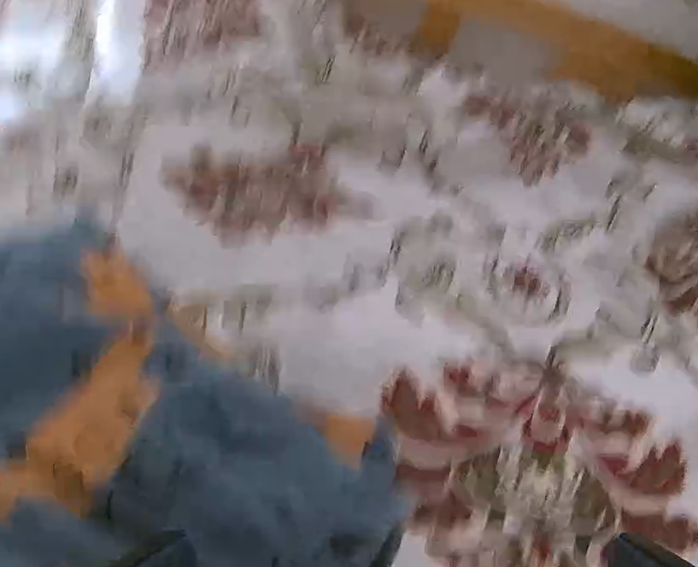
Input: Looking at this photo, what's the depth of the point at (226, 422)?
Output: 201 millimetres
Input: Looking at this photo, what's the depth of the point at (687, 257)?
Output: 467 millimetres
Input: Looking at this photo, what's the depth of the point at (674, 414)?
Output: 296 millimetres
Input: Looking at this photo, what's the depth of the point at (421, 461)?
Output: 255 millimetres
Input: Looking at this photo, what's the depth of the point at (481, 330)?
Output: 364 millimetres
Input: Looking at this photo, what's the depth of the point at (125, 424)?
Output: 195 millimetres
